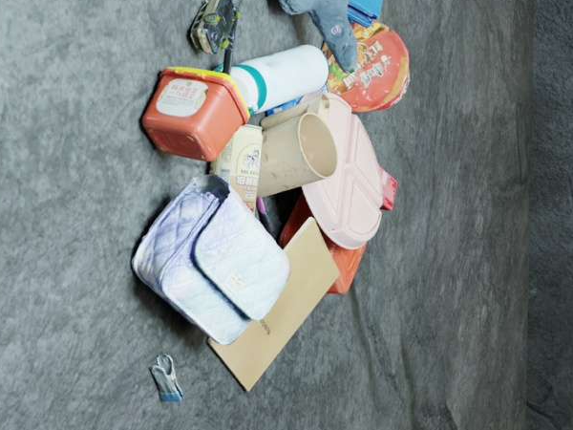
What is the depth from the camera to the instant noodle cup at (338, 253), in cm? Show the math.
Edge pixels: (286, 222), (354, 278)
True size across the line of sight ≈ 13.1 cm
Size in the image = sqrt((354 - 286)^2 + (278 - 222)^2) = 88 px
Focal length ≈ 880 px
Depth = focal length * true size / size in the image = 880 * 13.1 / 88 = 131.0 cm
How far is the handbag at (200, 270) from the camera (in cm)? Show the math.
Edge pixels: (162, 210), (267, 314)
True size across the line of sight ≈ 16.3 cm
Size in the image = sqrt((267 - 162)^2 + (314 - 210)^2) = 148 px
Depth = focal length * true size / size in the image = 880 * 16.3 / 148 = 96.9 cm
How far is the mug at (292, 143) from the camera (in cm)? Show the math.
Edge pixels: (301, 103), (301, 186)
True size across the line of sight ≈ 10.4 cm
Size in the image = 186 - 103 = 83 px
Depth = focal length * true size / size in the image = 880 * 10.4 / 83 = 110.3 cm
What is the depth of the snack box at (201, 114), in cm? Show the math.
Edge pixels: (142, 115), (249, 115)
True size across the line of sight ≈ 11.3 cm
Size in the image = 249 - 142 = 107 px
Depth = focal length * true size / size in the image = 880 * 11.3 / 107 = 92.9 cm
